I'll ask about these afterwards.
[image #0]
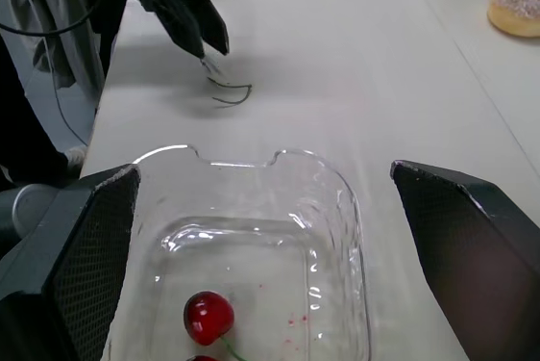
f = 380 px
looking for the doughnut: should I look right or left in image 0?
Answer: Right.
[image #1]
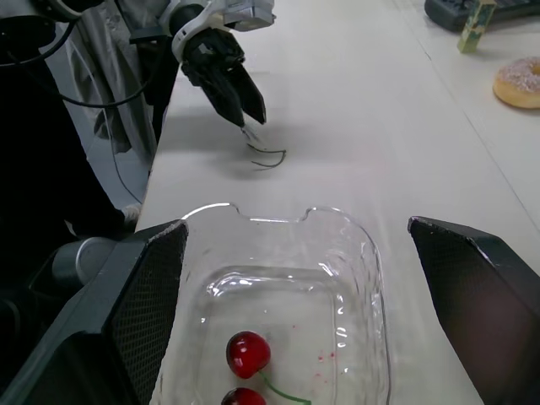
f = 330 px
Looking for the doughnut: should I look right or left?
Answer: Right.
